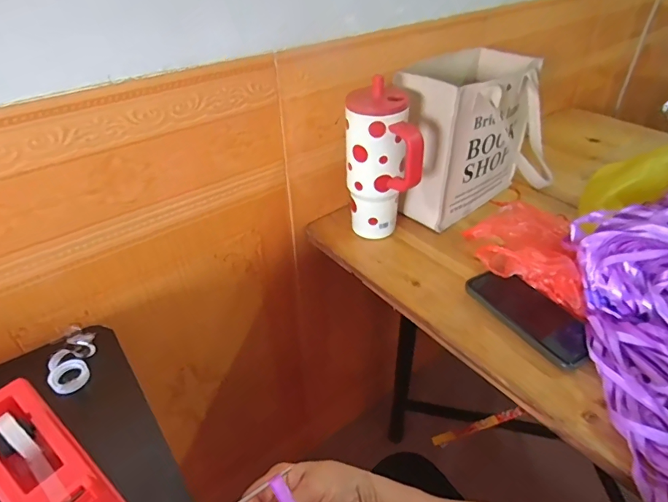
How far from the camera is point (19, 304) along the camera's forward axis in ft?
1.683

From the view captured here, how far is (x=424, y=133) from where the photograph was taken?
649 millimetres

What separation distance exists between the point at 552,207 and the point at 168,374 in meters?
0.724

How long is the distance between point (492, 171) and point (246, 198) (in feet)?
1.323

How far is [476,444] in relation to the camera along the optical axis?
106.6 centimetres

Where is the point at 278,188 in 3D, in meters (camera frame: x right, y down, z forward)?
(-0.084, -0.095, 0.662)

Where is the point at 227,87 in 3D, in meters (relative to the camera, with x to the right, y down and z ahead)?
(-0.132, -0.202, 0.540)

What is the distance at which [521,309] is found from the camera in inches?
23.55

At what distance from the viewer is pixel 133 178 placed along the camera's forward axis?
0.521 m

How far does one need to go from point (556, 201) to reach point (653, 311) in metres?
0.346

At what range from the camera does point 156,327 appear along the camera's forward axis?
650 mm

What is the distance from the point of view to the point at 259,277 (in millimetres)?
739

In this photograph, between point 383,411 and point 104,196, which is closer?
point 104,196

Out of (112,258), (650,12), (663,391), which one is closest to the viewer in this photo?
(663,391)

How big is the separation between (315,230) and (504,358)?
34.7 cm

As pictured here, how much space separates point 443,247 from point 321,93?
0.980 ft

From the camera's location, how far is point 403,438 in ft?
4.153

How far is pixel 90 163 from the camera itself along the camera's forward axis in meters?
0.483

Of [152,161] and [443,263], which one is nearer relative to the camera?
[152,161]

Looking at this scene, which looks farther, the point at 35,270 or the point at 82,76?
the point at 82,76

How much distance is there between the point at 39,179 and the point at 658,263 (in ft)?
2.270

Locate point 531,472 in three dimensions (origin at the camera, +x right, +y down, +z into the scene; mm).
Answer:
(451, 504, 993)

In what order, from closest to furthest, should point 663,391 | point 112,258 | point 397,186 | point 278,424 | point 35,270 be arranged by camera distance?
point 663,391, point 35,270, point 112,258, point 397,186, point 278,424
